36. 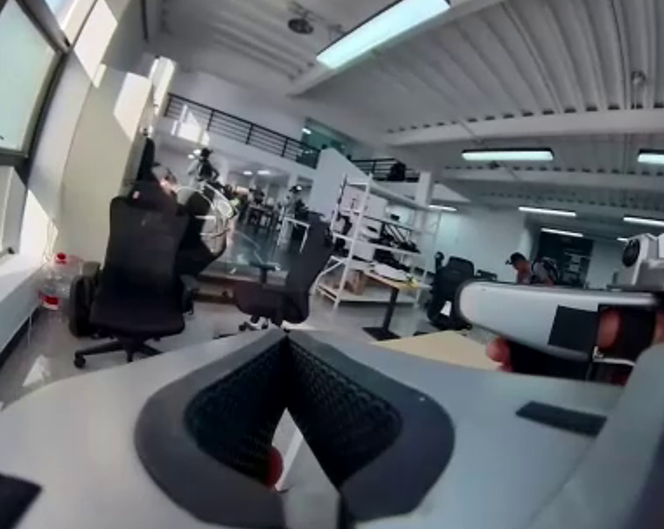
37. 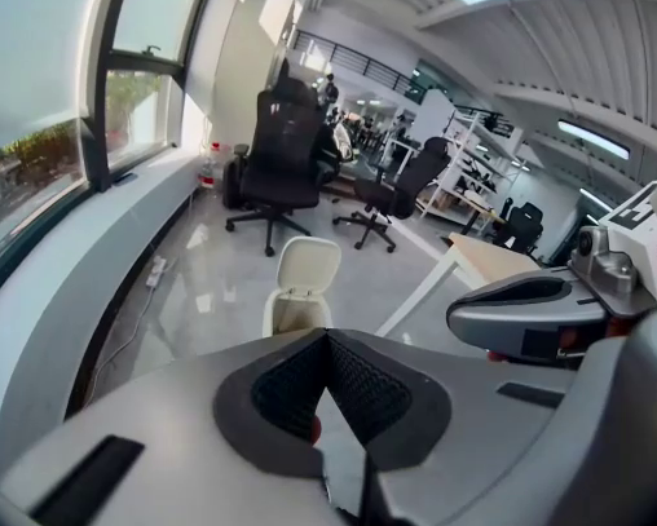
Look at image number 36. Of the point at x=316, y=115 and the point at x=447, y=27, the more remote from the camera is the point at x=316, y=115.
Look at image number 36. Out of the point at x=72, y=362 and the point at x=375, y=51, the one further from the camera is the point at x=375, y=51.
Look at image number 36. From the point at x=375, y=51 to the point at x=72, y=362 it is 293cm.
